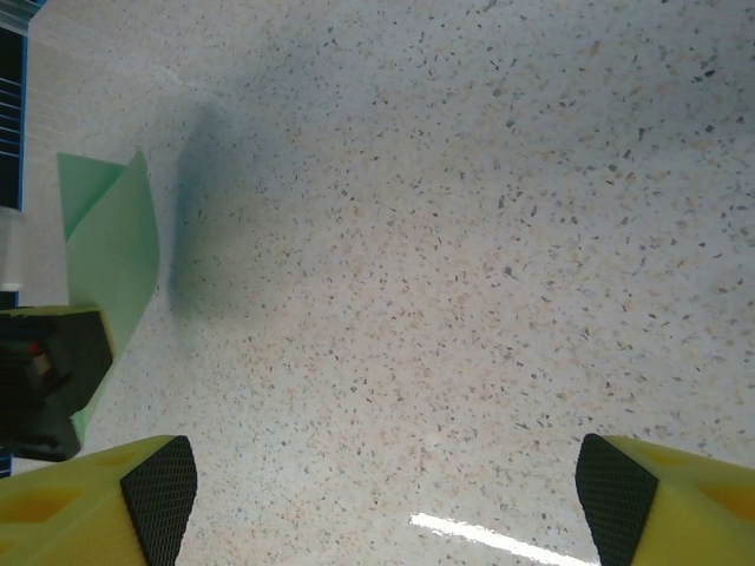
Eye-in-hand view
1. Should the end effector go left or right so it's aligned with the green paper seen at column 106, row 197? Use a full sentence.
The lateral correction needed for the green paper seen at column 106, row 197 is to the left.
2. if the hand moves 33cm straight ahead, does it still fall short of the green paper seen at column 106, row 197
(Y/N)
N
